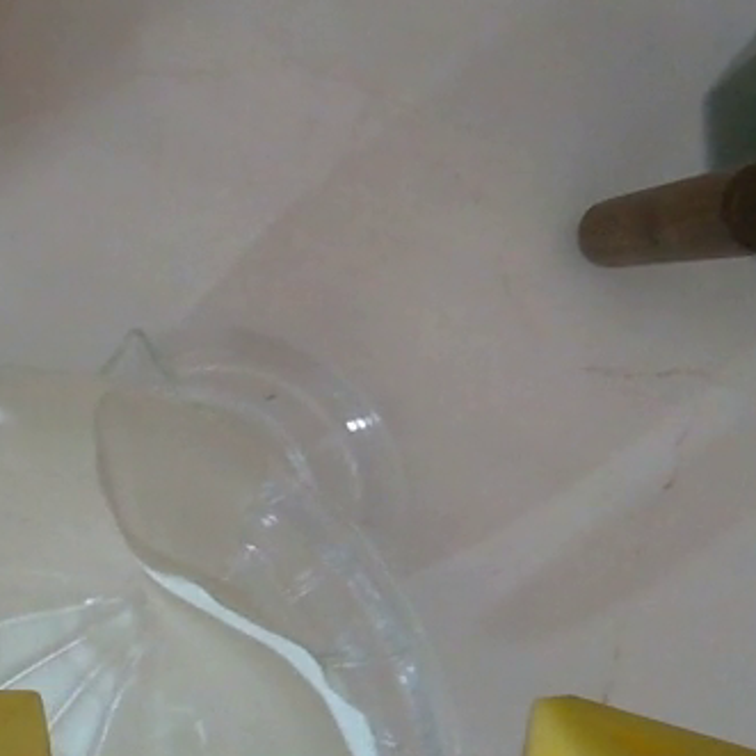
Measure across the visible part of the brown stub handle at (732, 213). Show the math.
Actual size ≈ 1.8 cm
Opposite edges: (720, 173), (744, 254)
Size in the image = √((744 − 720)² + (254 − 173)²) = 84 px
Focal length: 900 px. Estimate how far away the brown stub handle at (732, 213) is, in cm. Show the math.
Depth = focal length × actual size / size in the image = 900 × 1.8 / 84 = 19.3 cm
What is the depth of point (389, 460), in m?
0.284
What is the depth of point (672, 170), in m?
0.270
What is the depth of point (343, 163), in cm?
27.6
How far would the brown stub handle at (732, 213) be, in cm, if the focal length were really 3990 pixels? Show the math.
Depth = focal length × actual size / size in the image = 3990 × 1.8 / 84 = 85.5 cm
